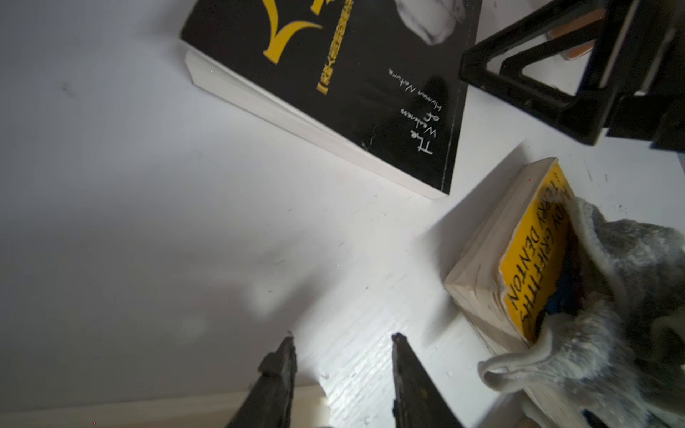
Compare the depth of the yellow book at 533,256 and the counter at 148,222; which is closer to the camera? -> The counter
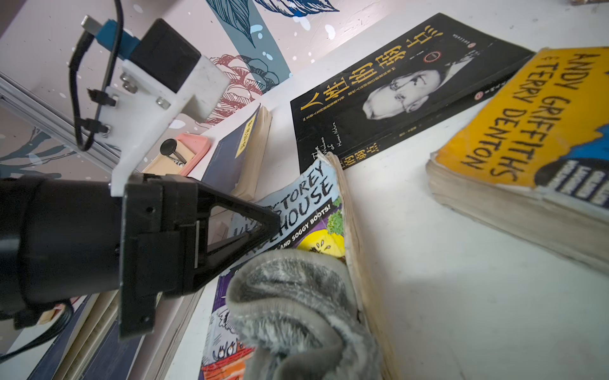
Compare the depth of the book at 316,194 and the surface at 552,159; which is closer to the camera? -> The surface at 552,159
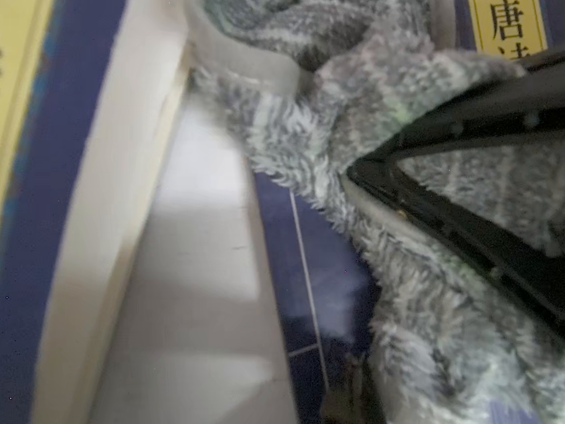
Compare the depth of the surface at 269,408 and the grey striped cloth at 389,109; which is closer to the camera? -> The grey striped cloth at 389,109
